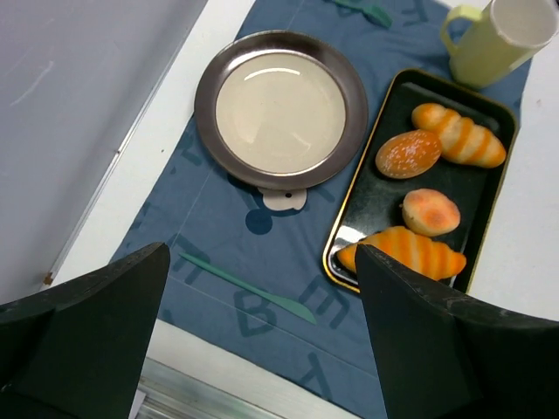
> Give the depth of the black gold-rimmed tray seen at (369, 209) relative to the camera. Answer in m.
0.446 m.
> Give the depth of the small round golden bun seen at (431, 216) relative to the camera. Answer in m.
0.401 m.
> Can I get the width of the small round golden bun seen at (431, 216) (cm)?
6.5 cm.
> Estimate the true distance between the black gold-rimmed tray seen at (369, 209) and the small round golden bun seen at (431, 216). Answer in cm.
7.6 cm.
